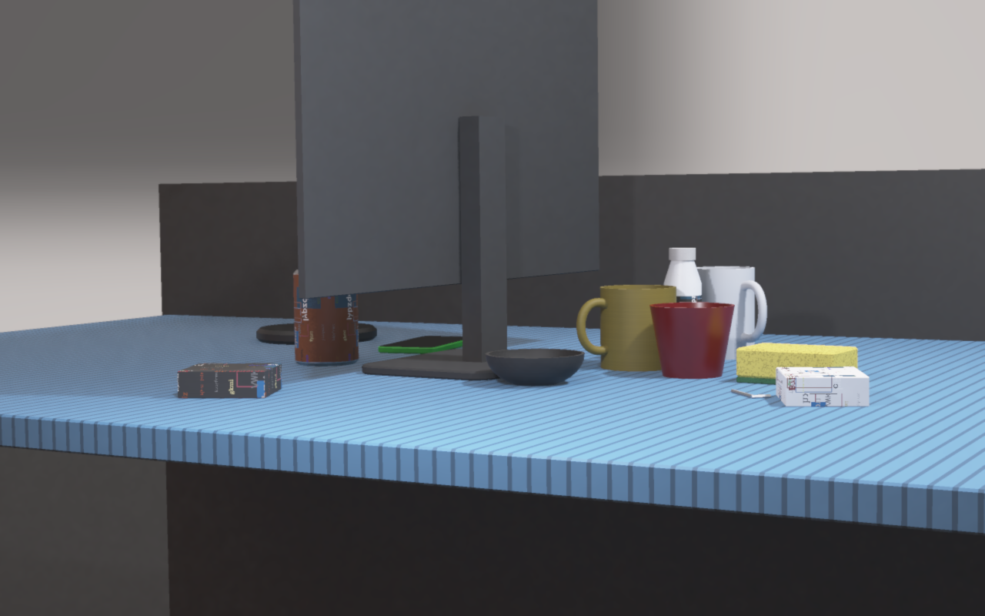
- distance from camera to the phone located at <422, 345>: 2.0 m
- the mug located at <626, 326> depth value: 1.7 m
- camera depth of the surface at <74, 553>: 3.8 m
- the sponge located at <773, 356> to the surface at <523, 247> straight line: 0.4 m
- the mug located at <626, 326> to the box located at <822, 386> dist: 0.3 m
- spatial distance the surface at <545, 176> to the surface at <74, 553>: 2.3 m
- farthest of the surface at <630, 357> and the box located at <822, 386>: the surface at <630, 357>
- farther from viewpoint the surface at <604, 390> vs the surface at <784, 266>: the surface at <784, 266>
